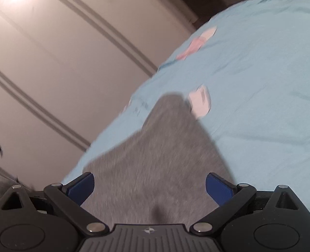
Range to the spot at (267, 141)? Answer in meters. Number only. 0.15
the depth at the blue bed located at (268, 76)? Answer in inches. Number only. 8
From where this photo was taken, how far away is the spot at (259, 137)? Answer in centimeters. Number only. 16
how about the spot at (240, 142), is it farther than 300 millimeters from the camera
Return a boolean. False
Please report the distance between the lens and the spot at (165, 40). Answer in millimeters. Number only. 1328
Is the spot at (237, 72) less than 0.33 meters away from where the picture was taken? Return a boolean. True
